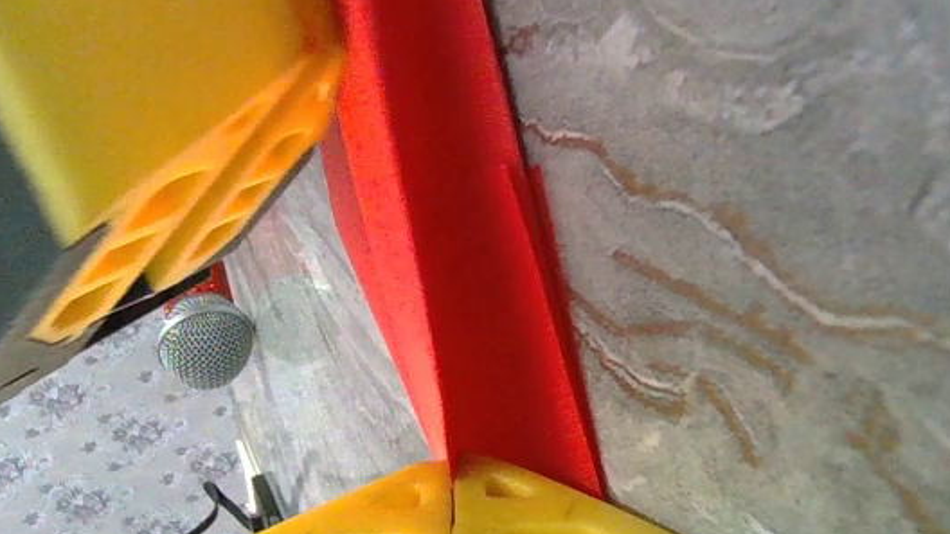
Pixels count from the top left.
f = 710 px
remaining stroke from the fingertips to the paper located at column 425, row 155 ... 1.1 cm.
